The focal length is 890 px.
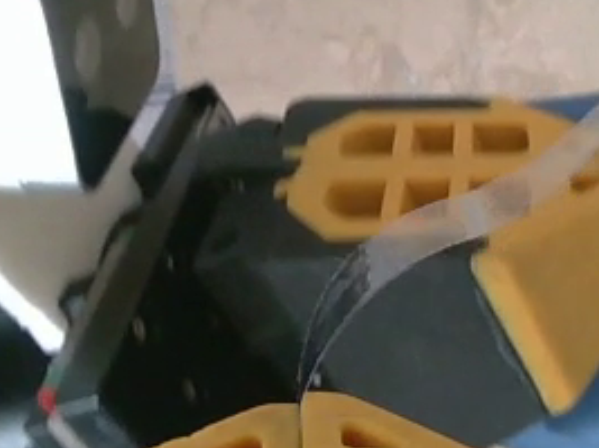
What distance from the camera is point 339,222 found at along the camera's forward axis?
14.4cm

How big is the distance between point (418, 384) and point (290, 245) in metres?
0.032

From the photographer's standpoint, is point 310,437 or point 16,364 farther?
point 16,364

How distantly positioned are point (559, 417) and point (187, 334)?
0.236 ft

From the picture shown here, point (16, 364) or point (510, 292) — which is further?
point (16, 364)

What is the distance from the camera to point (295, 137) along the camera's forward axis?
168 mm

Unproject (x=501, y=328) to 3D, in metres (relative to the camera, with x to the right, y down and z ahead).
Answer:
(0.031, 0.016, 0.140)

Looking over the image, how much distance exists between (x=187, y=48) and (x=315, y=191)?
1.903 feet

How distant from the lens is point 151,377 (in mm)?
137

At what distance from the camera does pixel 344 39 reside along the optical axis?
0.504 meters

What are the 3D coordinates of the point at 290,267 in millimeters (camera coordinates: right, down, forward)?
(-1, 7, 140)

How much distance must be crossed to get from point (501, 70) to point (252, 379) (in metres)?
0.275

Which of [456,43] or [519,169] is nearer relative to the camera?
[519,169]

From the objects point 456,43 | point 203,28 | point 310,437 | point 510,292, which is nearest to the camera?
point 310,437

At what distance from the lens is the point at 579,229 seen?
0.137 m

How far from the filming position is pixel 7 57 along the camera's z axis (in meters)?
0.123

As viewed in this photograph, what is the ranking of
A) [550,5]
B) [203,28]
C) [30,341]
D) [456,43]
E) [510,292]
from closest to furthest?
[510,292], [30,341], [550,5], [456,43], [203,28]

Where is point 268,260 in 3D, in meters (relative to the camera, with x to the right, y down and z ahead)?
(-0.005, 0.006, 0.142)

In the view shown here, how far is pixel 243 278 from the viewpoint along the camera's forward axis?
14.6 centimetres

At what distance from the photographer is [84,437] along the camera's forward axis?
13.1cm

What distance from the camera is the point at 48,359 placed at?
172 mm

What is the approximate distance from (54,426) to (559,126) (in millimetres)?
98

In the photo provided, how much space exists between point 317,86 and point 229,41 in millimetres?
123
